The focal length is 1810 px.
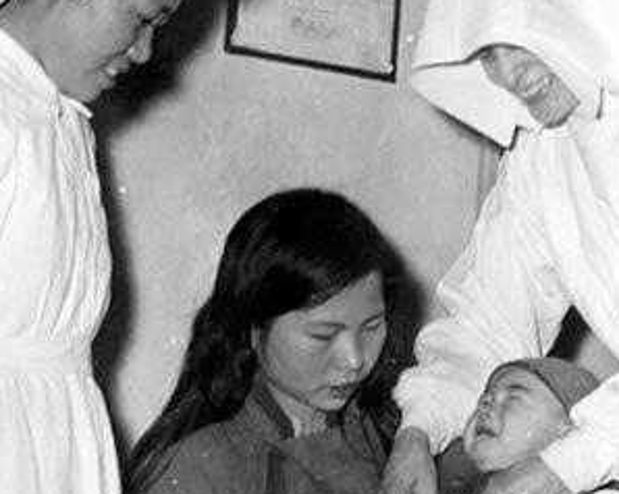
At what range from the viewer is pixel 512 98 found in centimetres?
247

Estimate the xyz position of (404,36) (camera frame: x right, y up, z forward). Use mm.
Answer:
(158, 351, 3031)

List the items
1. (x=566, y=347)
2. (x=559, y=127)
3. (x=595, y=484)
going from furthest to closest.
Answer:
(x=566, y=347), (x=559, y=127), (x=595, y=484)

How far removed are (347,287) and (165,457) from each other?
35cm

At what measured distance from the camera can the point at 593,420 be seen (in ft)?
6.62

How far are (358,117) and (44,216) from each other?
100 centimetres

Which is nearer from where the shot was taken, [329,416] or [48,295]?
[48,295]

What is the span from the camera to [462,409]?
95.2 inches

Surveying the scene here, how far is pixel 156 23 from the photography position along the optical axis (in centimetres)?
226

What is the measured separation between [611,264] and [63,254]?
72cm

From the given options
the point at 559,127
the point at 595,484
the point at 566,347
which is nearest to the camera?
the point at 595,484

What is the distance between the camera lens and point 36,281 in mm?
2097

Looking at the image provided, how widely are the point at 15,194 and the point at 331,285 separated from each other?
1.97 ft

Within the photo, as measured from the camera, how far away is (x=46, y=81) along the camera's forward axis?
220cm

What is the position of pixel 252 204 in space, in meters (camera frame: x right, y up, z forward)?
(-0.09, 0.07, 2.91)

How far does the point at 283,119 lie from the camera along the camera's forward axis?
9.68 ft

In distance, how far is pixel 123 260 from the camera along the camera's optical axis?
9.29 ft

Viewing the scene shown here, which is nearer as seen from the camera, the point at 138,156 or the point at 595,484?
the point at 595,484

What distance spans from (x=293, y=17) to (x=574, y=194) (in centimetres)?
71

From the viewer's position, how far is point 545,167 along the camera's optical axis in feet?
8.13

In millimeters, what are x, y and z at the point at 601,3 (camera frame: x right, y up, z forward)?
(365, 305, 2262)

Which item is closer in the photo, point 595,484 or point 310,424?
point 595,484

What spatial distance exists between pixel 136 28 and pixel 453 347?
2.07 ft
